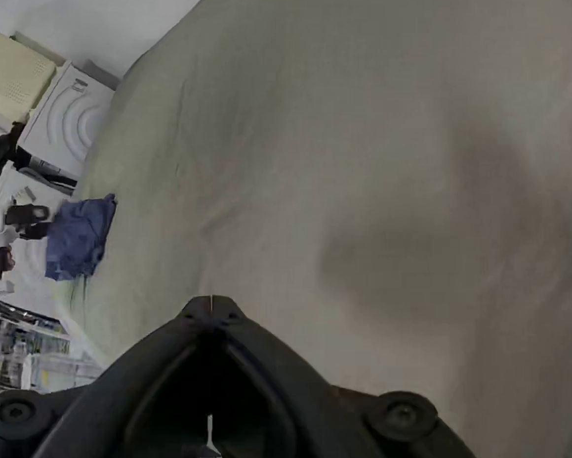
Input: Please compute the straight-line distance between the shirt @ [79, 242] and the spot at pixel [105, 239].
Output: 6.9 cm
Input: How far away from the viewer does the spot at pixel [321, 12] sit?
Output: 26.2 cm
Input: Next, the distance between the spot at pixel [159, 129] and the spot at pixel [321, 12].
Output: 35.2 cm
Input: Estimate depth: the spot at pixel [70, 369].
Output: 109.6 cm
